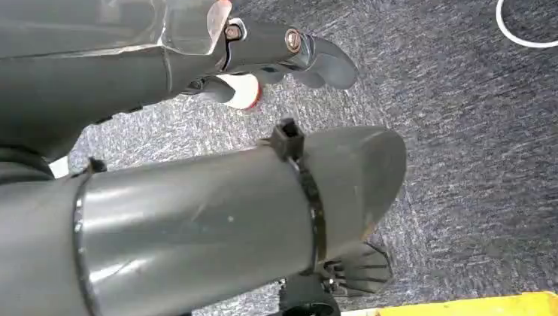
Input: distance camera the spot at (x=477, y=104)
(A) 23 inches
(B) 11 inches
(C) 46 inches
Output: (A)
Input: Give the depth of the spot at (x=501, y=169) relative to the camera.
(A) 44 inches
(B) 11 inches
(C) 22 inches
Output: (C)
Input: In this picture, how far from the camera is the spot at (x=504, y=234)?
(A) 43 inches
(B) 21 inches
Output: (B)
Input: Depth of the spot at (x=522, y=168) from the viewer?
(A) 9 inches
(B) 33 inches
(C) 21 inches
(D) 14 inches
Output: (C)
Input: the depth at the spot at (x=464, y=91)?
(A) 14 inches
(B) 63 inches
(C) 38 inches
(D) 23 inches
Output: (D)
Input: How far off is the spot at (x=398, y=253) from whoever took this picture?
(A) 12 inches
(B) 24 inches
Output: (B)
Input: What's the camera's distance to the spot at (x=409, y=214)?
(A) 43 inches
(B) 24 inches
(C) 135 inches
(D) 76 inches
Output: (B)
